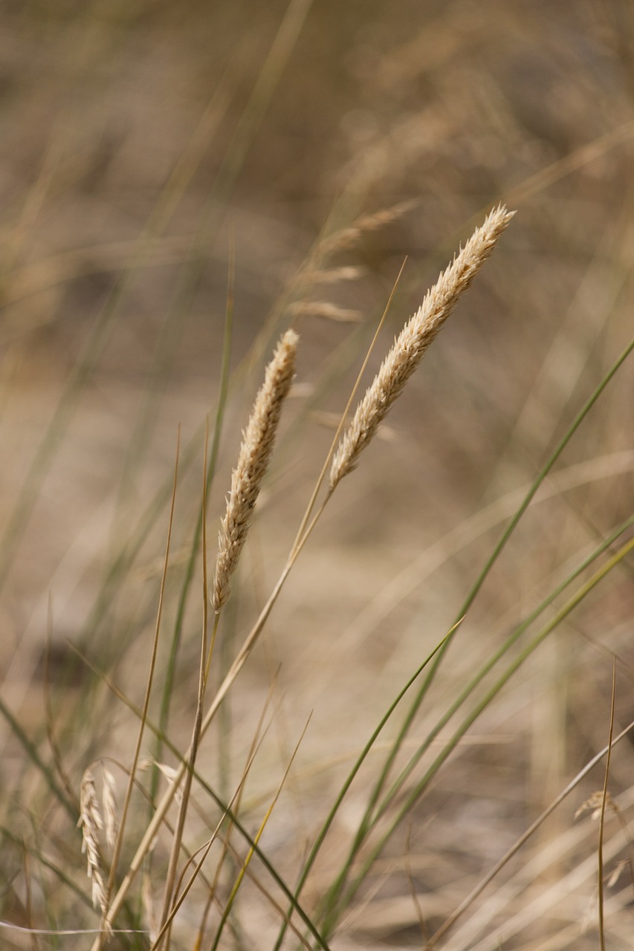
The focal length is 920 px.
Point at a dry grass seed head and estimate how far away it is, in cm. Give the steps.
Pixel: (253, 463)
Edge pixels: (215, 610), (289, 330)
Span in pixels = sqrt((289 - 215)^2 + (610 - 330)^2) = 290 px
Physical span: about 12.0 cm
Distance from the camera = focal length * physical span / span in pixels = 920 * 12.0 / 290 = 38.1 cm
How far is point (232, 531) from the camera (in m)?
0.397
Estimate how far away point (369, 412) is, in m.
0.398
